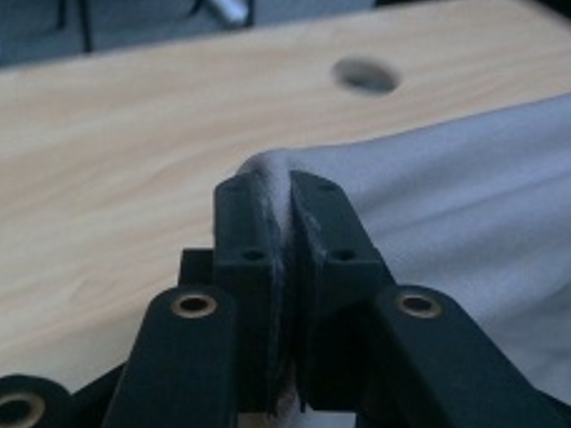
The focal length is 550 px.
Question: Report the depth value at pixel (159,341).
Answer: roughly 0.064 m

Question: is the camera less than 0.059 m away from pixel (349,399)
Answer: nope

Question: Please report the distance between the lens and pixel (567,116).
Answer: roughly 0.173 m

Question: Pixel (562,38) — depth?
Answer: roughly 0.513 m

